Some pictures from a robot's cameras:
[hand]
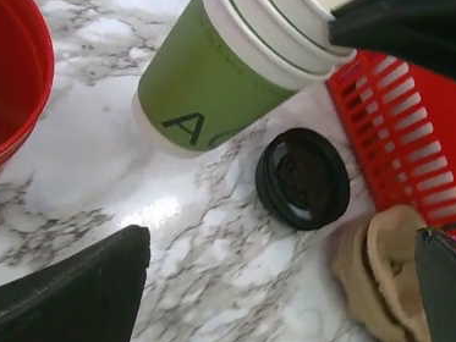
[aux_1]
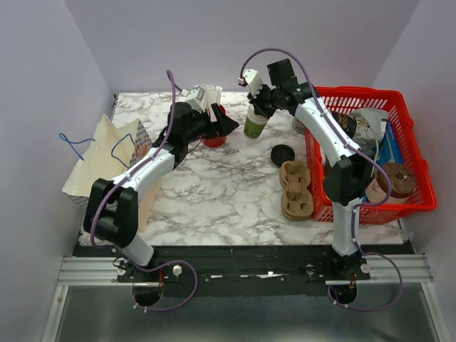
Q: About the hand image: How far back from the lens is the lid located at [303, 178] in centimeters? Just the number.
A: 43.8
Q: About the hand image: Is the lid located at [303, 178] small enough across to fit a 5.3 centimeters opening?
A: No.
